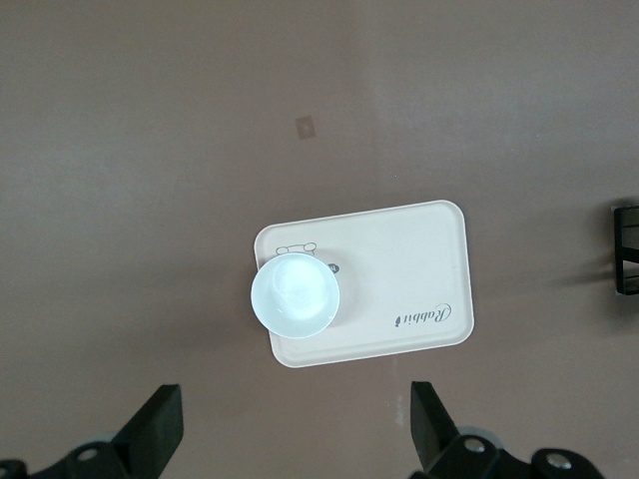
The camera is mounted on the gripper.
How far should the jaws open to grab the bowl? No need to be exact.
120 mm.

distance the bowl at (x=294, y=295) and the tray at (x=419, y=269)
No need to be exact.
189 mm.

